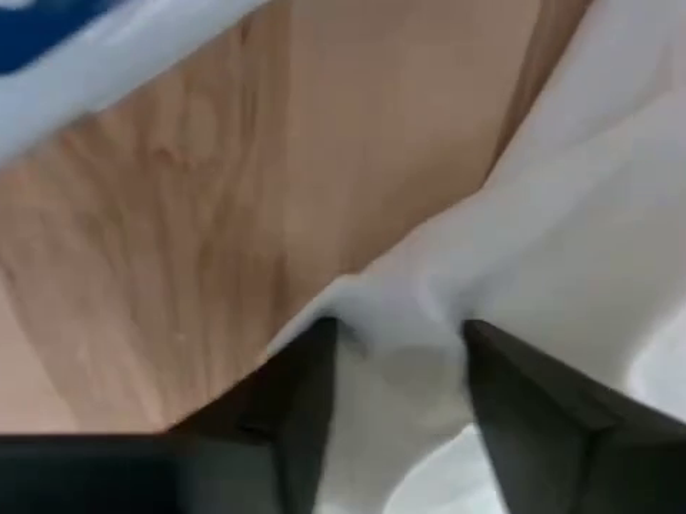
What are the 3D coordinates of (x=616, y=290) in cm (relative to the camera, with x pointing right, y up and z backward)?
(6.7, -0.8, -10.9)

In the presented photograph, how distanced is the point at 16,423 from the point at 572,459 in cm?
9.9

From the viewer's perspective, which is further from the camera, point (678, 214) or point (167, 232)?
point (678, 214)

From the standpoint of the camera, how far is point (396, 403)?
11.6cm

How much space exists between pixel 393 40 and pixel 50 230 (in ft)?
0.20

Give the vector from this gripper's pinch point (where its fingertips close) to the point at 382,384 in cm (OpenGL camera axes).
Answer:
(-0.5, -1.1, -0.4)

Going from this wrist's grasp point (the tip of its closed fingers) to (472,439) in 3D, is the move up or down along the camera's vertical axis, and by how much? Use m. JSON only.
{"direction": "down", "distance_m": 0.028}

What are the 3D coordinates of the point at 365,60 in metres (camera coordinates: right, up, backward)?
(0.003, 0.030, -0.072)

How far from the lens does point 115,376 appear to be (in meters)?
0.09

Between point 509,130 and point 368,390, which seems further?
point 368,390

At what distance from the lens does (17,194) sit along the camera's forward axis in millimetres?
67

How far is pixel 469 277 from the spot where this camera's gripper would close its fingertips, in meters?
0.02

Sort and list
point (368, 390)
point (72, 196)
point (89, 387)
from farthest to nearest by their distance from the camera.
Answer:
point (368, 390), point (89, 387), point (72, 196)

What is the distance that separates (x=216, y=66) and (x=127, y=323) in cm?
4.9

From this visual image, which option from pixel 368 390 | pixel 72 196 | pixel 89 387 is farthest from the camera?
pixel 368 390

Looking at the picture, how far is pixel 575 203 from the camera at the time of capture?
0.10 m

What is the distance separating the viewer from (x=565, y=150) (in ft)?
0.30

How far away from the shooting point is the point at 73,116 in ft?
0.21

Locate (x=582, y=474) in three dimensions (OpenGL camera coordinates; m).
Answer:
(0.031, -0.028, -0.058)

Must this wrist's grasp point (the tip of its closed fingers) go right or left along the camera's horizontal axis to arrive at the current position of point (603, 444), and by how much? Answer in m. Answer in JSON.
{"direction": "right", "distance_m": 0.017}

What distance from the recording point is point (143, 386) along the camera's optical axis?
96 millimetres

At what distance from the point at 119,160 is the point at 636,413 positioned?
0.267 ft

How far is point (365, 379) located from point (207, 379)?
0.119 ft

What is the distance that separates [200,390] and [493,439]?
0.06 meters

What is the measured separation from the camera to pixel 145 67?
0.206ft

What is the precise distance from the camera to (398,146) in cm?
8.3

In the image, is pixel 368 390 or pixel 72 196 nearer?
pixel 72 196
